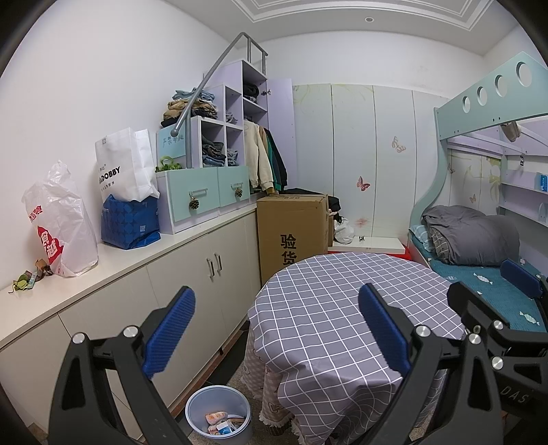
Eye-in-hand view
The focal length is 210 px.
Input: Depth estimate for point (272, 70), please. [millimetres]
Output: I'd say 1719 mm.
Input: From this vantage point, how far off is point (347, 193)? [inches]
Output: Its depth is about 72.7 in.
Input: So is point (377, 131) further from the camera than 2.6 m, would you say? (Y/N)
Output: N
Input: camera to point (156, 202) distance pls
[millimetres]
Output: 826 mm or so.
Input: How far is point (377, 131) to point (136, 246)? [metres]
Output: They're about 1.969 m apart.
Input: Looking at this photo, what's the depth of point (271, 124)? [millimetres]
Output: Maybe 1802 mm.
